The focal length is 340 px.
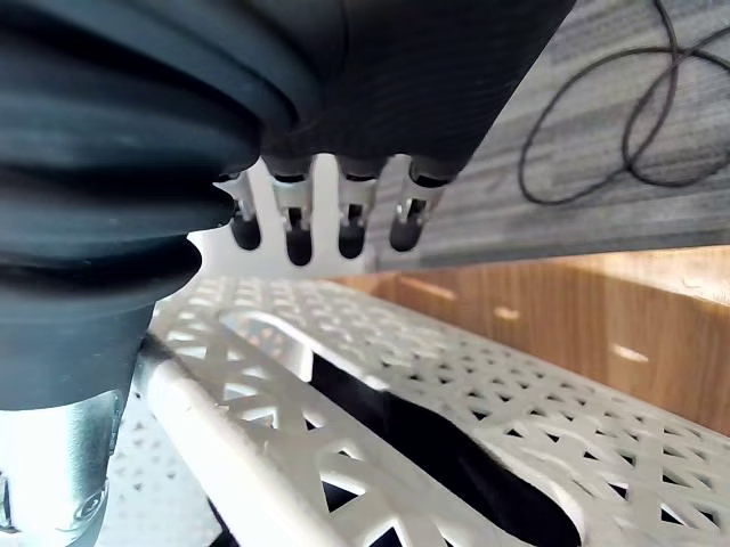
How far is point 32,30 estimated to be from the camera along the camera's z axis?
0.031m

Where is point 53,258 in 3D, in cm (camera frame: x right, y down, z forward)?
(-3.5, -0.4, 4.0)

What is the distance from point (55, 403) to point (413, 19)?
0.081m

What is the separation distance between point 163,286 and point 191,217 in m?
0.014

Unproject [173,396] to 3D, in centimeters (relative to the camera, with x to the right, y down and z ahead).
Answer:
(-3.5, 2.1, 6.7)

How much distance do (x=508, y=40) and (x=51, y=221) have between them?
0.059 m

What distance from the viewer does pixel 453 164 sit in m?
0.078

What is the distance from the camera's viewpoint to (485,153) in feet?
2.014

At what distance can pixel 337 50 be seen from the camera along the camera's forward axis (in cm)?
4.1

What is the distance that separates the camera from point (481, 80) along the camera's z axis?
0.167 feet

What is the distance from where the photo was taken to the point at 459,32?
0.043 metres

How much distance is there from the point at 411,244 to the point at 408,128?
0.427 ft

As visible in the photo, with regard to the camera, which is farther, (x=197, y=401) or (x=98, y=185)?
(x=197, y=401)

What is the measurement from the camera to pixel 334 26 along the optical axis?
38 millimetres

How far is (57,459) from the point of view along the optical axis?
0.066 metres

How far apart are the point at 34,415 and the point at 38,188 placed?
4.8 cm

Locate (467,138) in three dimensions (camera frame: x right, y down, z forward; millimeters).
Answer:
(21, -28, 65)

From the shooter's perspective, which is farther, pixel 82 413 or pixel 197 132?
pixel 82 413

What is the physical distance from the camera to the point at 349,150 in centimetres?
6.4

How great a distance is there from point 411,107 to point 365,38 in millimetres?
14
